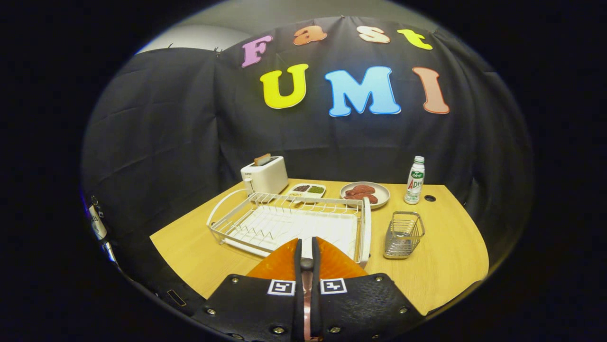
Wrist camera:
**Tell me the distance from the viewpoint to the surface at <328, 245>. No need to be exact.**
12 centimetres

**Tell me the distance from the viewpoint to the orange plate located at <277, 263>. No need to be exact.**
9 centimetres

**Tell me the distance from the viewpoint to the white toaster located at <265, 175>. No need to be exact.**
60 centimetres

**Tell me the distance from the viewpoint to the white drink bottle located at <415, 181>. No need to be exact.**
45 centimetres

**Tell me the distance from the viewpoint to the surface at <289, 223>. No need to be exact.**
46 centimetres

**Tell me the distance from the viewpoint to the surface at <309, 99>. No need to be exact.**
70 centimetres

